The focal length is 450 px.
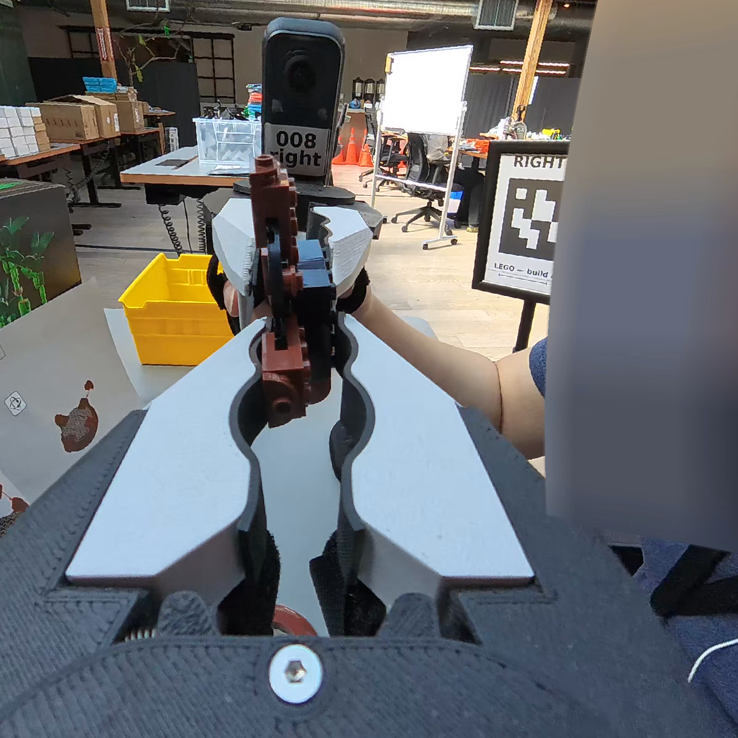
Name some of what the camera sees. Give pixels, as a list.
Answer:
- worktop (159,379)

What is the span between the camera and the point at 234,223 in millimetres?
184

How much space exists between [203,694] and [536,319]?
9.981ft

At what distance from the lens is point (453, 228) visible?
462.3 centimetres

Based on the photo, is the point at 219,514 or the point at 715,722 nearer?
the point at 219,514

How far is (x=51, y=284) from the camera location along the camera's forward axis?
372mm

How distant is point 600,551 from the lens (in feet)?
0.239

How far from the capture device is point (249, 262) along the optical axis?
15.9 centimetres

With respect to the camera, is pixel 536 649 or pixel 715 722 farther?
pixel 715 722

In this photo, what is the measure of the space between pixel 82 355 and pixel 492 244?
850 millimetres

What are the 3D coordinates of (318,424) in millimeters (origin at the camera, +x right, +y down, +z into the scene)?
(-65, 65, 539)

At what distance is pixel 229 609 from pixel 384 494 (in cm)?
30.0

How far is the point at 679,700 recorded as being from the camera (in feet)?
0.188

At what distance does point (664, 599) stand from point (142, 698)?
1.330 ft

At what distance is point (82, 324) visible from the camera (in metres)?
0.415

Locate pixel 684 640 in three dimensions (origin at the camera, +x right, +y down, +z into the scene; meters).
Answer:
(0.209, 0.183, 0.341)

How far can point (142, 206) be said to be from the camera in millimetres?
4623
